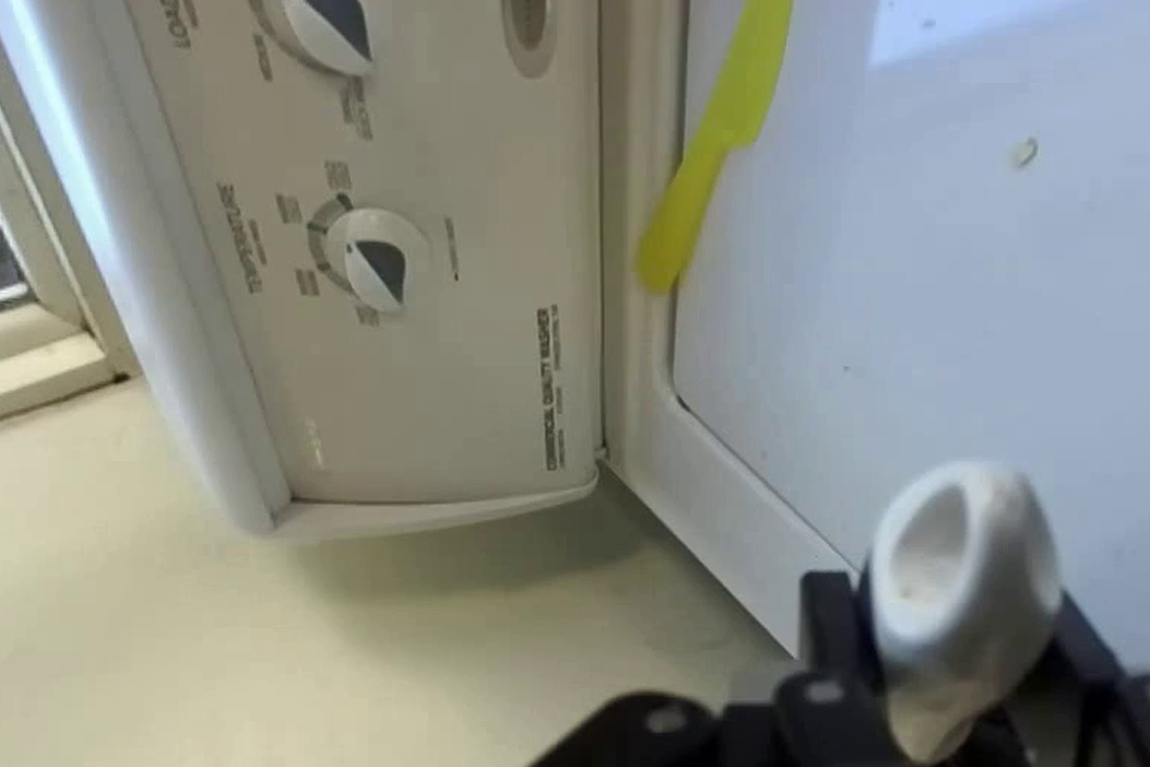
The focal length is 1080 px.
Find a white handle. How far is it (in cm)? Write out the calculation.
Position in the image: (963, 566)
Edges: (942, 466), (985, 712)
Span in the image = √((985 - 942)² + (712 - 466)²) = 250 px
True span ≈ 3.6 cm
Depth = focal length · true span / span in the image = 1080 · 3.6 / 250 = 15.6 cm
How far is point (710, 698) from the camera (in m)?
0.553
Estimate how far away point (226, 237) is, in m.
0.406
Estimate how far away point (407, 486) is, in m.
0.514
